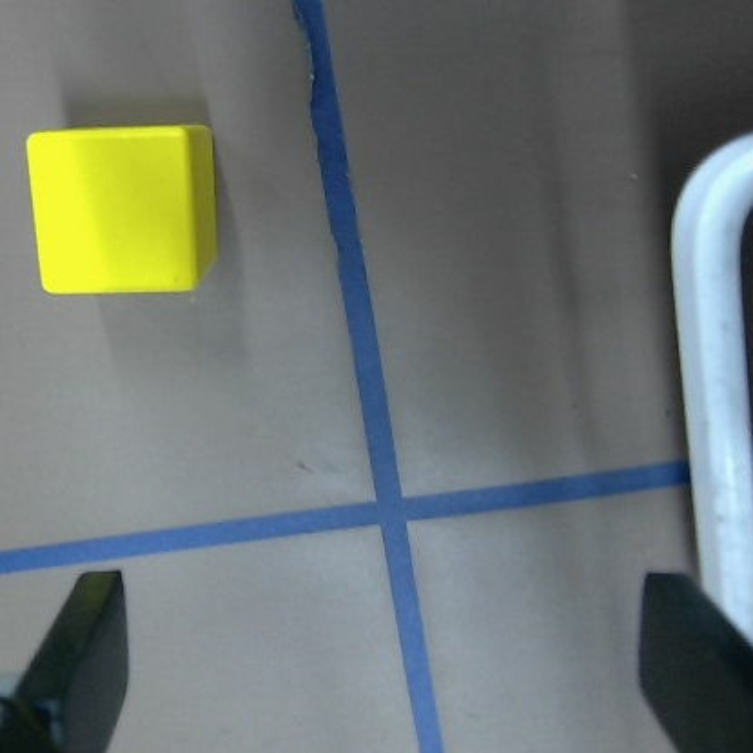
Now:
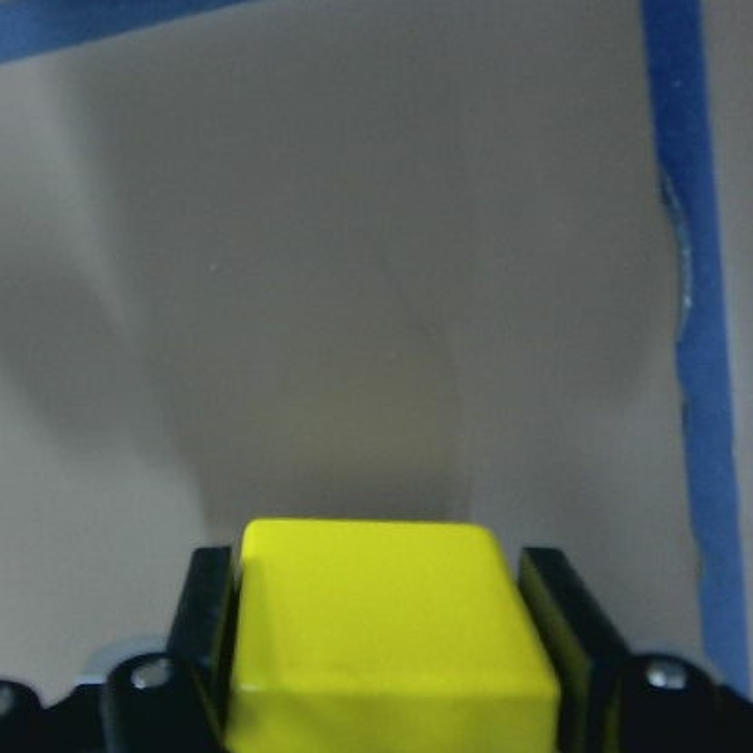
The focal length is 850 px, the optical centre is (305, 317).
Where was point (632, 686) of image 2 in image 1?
on the gripper
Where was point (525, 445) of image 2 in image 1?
[228, 167]
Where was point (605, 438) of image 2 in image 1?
[273, 164]
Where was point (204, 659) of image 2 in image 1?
on the gripper
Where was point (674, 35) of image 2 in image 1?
out of view
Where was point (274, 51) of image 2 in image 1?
out of view
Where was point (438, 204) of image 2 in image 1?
[173, 13]
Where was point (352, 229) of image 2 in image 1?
[127, 26]
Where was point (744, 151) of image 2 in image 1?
out of view
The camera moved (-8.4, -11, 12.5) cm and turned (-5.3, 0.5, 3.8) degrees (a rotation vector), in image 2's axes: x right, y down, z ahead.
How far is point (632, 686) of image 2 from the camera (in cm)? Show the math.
In image 1: it moves with the camera, so can't triangulate
Estimated depth ~ 10.3 cm
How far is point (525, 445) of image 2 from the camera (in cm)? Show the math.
In image 1: (228, 167)
Lens distortion: small
Corrected for the turn = (228, 167) rotated by (5.3, -0.5, -3.8) degrees = (206, 90)
Disparity in y = 90 - 445 = -355 px
Pixels from centre = 90 - 317 = -227 px
Depth = (focal length * move down - pixels from centre * move ahead) / disparity = (850 * (-11) - (-227) * 12.5) / (-355) = (-9350 - (-2837.5)) / (-355) = -6512.5 / (-355) = 18.3 cm
